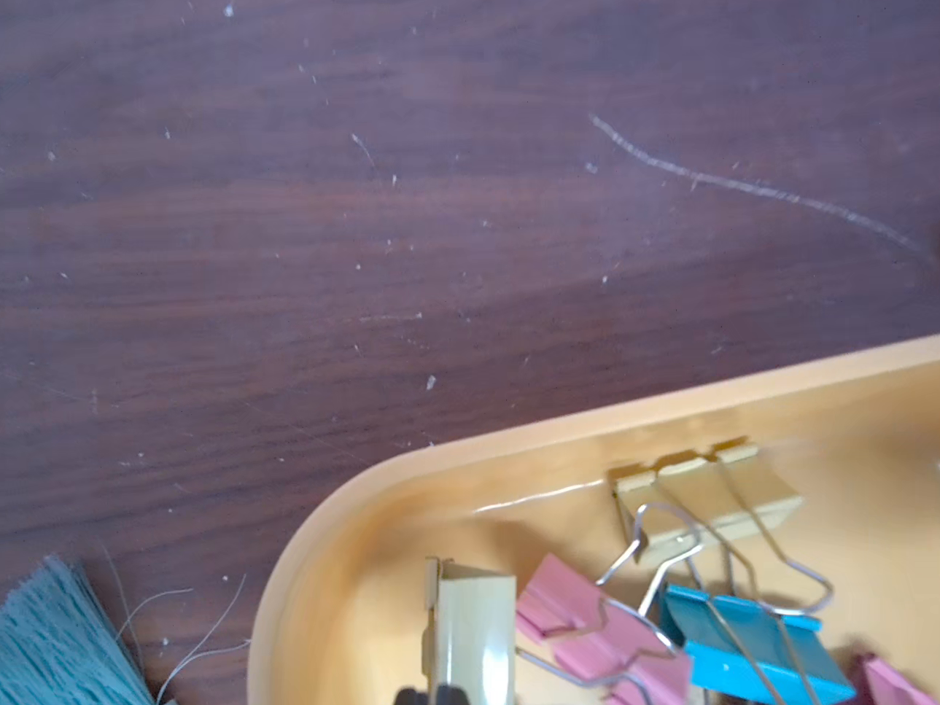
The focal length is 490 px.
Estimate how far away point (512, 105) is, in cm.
19.7
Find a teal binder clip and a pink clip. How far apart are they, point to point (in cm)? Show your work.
Teal binder clip: pixel (695, 611), depth ≈ 16.6 cm
Pink clip: pixel (602, 644), depth ≈ 15.6 cm
Difference across the image ≈ 3.5 cm
Depth difference = 16.6 - 15.6 = 1.0 cm
Straight-line distance = √(difference across the image² + depth difference²) = √(3.5² + 1.0²) = 3.6 cm
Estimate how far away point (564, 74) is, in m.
0.198
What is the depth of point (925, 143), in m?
0.195
